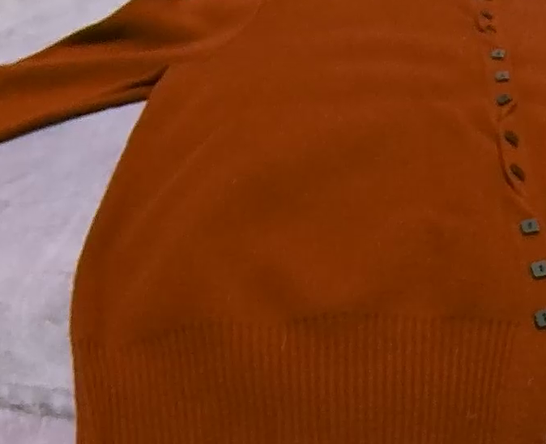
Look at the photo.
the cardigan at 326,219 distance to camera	31 cm
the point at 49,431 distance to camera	27 cm
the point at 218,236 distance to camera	31 cm
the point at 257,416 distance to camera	25 cm
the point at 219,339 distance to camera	27 cm
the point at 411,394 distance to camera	24 cm
